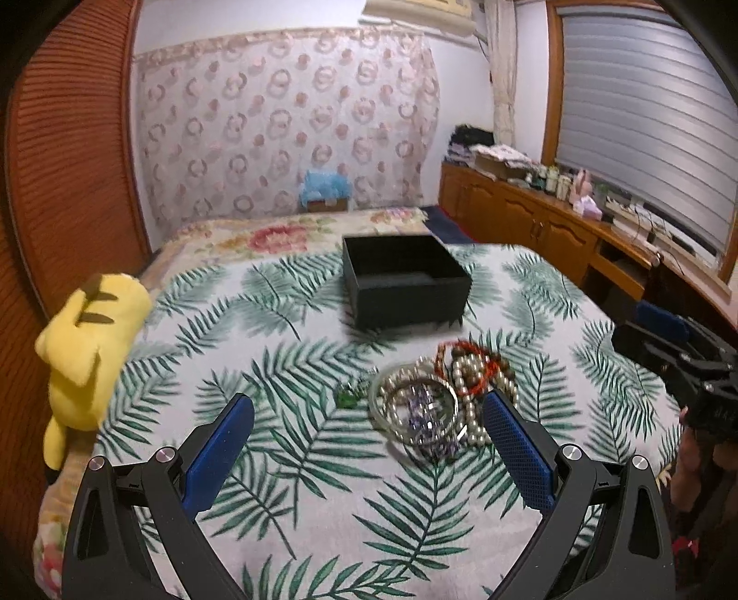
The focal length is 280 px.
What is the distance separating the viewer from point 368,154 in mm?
1951

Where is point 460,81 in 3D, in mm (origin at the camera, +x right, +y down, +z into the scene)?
(762, -1930, 1669)

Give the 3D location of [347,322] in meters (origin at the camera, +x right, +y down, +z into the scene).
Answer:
(-0.024, 0.010, 0.318)

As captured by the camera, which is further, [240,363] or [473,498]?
[240,363]

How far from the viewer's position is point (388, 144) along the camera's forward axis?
1.92 metres

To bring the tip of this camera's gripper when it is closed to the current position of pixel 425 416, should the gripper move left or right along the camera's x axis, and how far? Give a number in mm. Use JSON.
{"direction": "right", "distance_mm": 43}

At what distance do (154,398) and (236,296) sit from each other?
179mm

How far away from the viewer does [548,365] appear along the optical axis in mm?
272

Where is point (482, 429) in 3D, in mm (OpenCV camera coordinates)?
(93, 94, 206)

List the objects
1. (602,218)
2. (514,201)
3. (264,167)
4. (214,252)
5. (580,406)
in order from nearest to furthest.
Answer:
(580,406) < (214,252) < (602,218) < (514,201) < (264,167)

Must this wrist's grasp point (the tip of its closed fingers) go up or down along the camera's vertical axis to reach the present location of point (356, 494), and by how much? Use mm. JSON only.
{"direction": "down", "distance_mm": 92}

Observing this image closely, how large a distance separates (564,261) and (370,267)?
4.313 feet

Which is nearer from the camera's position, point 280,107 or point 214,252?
point 214,252

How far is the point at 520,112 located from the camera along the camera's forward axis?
155.7 centimetres

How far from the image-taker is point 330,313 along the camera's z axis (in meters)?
0.33

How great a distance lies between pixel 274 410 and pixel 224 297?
0.20 meters

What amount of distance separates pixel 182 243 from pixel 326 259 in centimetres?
105.3

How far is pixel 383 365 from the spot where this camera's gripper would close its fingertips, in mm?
142

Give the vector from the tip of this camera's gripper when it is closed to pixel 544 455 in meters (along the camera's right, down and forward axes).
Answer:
(0.053, 0.007, -0.066)

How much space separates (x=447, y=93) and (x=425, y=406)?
8.154 feet

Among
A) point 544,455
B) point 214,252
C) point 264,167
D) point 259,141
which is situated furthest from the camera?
point 264,167

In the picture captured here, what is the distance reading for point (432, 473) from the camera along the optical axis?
7.26 inches

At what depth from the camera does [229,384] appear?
24.0 cm

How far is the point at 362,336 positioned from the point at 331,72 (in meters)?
2.14

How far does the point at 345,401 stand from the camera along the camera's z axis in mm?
236

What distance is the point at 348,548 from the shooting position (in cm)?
13.8
